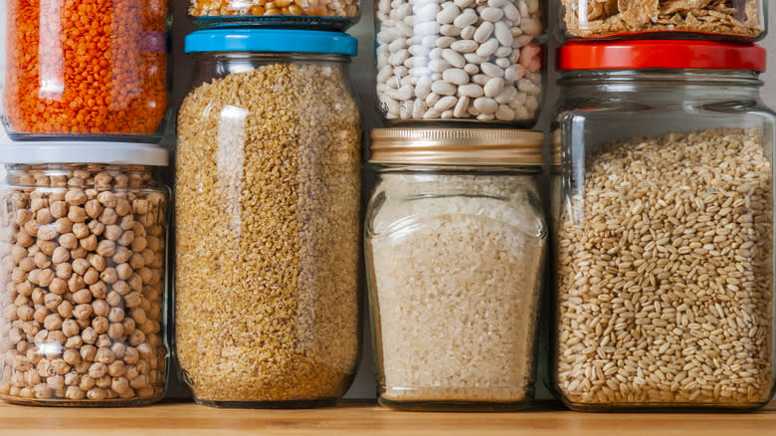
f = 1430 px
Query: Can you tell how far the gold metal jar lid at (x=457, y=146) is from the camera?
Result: around 68.8 cm
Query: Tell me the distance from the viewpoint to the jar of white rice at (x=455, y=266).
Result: around 68.0 cm
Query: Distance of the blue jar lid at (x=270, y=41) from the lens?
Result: around 69.6 cm
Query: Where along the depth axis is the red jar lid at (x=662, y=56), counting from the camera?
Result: around 68.2 cm
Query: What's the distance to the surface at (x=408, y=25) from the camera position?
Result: around 69.7 cm
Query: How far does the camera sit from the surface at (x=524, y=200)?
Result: around 70.2 cm
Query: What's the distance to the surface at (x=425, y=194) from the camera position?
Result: around 69.7 cm
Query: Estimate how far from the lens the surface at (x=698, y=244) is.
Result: around 67.9 cm
